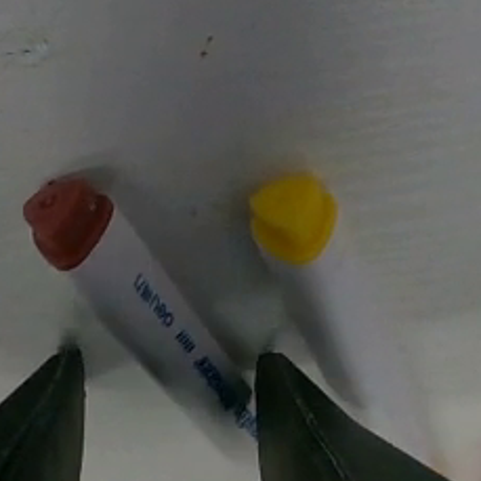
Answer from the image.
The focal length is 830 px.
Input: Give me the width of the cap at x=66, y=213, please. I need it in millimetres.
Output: 11
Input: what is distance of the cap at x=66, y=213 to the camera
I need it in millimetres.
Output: 114
